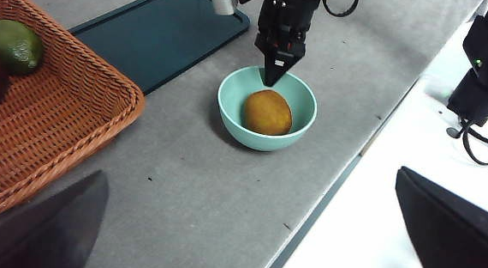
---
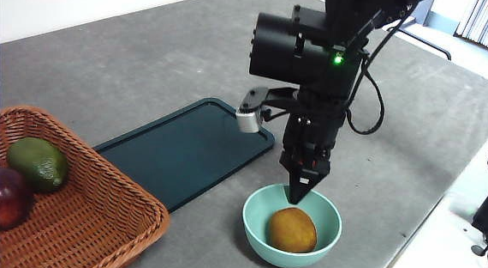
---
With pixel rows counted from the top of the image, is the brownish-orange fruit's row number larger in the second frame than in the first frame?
Yes
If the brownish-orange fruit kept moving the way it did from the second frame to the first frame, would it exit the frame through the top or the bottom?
The top
